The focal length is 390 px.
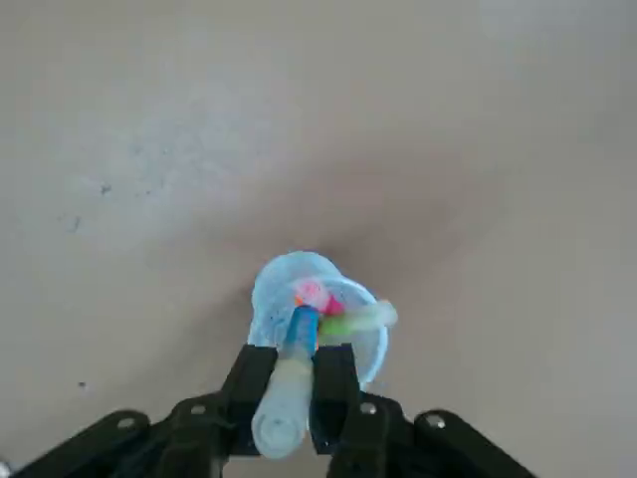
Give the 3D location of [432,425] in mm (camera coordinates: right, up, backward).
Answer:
(28, -46, -96)

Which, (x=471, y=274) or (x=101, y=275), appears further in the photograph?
(x=471, y=274)

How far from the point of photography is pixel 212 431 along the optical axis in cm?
9.3

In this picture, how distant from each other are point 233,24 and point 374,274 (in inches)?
9.09

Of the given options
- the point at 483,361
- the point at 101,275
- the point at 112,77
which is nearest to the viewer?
the point at 112,77

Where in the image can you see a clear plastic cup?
(319, 311)

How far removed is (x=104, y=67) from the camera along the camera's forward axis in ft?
0.907

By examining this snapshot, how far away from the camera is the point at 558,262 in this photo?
380 millimetres

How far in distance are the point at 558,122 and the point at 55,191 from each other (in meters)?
0.430

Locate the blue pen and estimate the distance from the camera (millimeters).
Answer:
[288, 393], 111 millimeters

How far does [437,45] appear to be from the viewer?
1.047ft

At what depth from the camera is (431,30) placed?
31.6cm

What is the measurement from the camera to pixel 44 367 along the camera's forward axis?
0.305 meters

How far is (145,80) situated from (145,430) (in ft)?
0.876

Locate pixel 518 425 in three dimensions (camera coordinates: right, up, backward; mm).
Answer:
(210, -195, -408)

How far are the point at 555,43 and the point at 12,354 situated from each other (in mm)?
523

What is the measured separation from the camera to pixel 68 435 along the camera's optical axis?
1.043 feet

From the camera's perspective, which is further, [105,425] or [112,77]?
[112,77]

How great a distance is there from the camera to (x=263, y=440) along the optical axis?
0.331 ft
